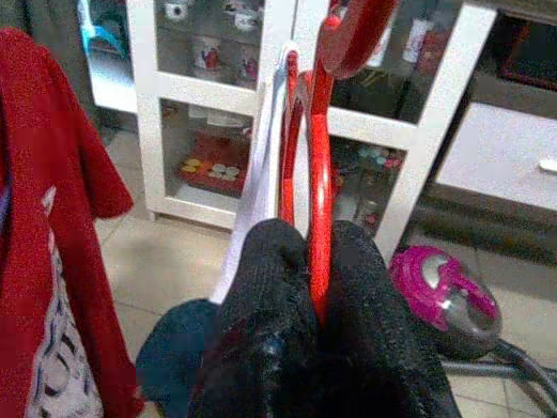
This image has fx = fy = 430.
> What's the distance to the pink vacuum seen at (445, 293) from the camera position? In centimetres, please.
92.5 cm.
> Between the spot at pixel (210, 155) and the pink vacuum seen at (445, 293), what's the distance? In centimetres, please.
71.4 cm.
> From where this photo was taken, how far away is the spot at pixel (314, 244)? In centimetres, please.
7.8 cm.
> Depth reading at the spot at pixel (388, 145)? In centimetres, please.
93.1 cm.
> How far away does the spot at pixel (210, 155) sit from the point where this was shot? In centimetres, please.
123.6 cm.
